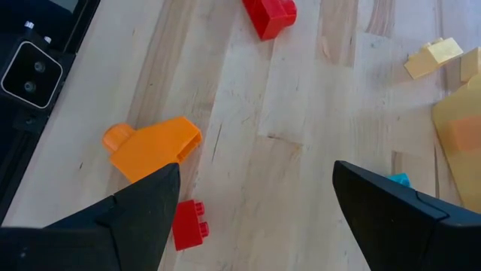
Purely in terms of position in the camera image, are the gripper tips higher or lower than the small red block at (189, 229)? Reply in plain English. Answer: The gripper tips are higher in the camera image.
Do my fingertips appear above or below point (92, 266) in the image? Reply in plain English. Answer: The fingertips appear above point (92, 266) in the image.
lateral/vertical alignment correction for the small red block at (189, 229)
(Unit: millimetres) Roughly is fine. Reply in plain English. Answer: Correction is 46 millimetres left and 69 millimetres down.
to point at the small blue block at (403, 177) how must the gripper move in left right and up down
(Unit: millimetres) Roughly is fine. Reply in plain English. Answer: Adjust 130 millimetres right and 51 millimetres down.
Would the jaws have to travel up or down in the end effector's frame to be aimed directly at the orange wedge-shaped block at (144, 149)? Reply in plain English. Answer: It's down.
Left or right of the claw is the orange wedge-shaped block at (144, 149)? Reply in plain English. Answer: Hmm, left.
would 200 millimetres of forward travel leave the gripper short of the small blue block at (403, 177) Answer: No
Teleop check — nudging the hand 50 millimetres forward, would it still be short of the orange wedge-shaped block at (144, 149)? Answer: Yes
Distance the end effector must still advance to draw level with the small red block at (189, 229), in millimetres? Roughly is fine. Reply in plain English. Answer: Looks like 44 millimetres.
